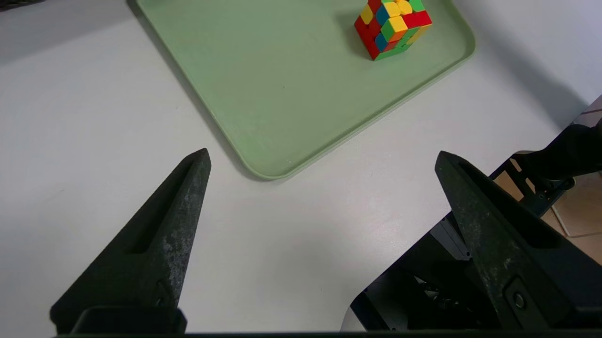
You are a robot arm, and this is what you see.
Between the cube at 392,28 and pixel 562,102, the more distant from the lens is pixel 562,102.
